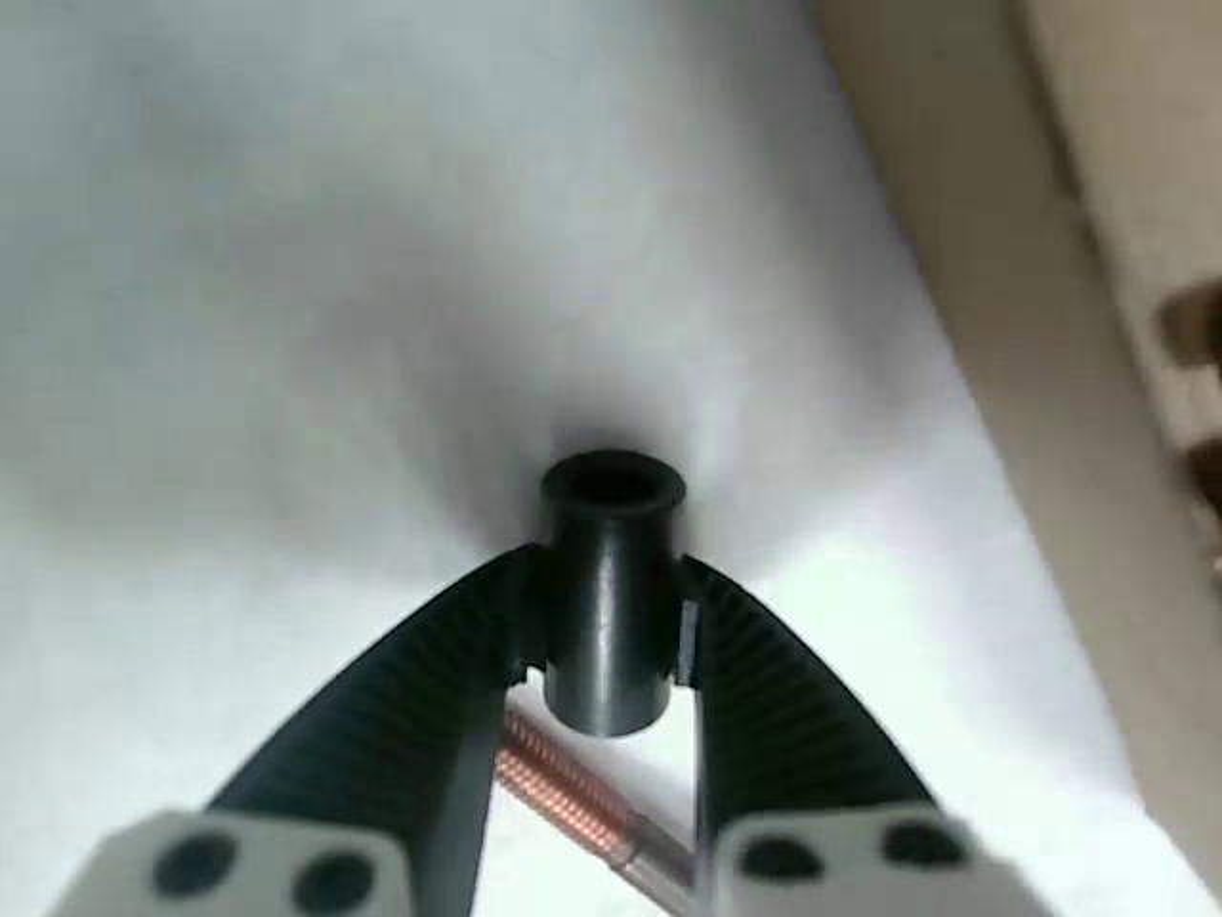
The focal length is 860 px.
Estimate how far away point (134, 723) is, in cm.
12.9
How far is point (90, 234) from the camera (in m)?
0.095
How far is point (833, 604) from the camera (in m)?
0.114
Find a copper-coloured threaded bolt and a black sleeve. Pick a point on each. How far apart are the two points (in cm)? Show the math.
Copper-coloured threaded bolt: at (573, 801), depth ≈ 12.1 cm
Black sleeve: at (611, 554), depth ≈ 9.9 cm
Difference in the image plane ≈ 3.7 cm
Depth difference = 12.1 - 9.9 = 2.2 cm
Distance = √(difference in the image plane² + depth difference²) = √(3.7² + 2.2²) = 4.3 cm
